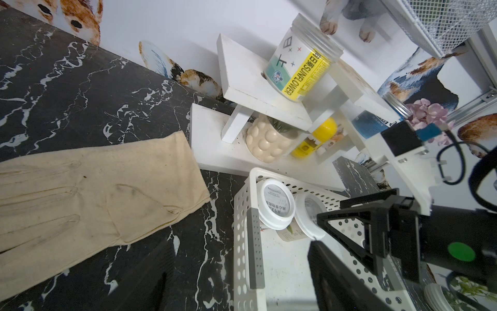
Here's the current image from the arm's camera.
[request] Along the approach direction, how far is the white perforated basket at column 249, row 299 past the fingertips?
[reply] Roughly 0.038 metres
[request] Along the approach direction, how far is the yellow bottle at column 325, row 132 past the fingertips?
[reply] Roughly 0.323 metres
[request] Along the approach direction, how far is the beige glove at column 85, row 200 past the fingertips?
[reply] Roughly 0.089 metres
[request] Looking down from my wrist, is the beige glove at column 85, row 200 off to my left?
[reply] Yep
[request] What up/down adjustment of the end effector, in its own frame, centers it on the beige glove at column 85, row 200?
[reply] 0.045 metres down
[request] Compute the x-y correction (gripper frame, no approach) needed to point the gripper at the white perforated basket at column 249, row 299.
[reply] 0.006 metres right, then 0.131 metres down
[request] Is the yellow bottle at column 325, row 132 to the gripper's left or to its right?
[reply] Right
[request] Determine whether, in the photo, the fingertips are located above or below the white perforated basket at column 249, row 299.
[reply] Above
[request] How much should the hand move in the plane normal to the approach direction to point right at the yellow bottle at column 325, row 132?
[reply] 0.193 metres right, then 0.058 metres down
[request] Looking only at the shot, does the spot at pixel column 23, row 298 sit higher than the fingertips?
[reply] Nope
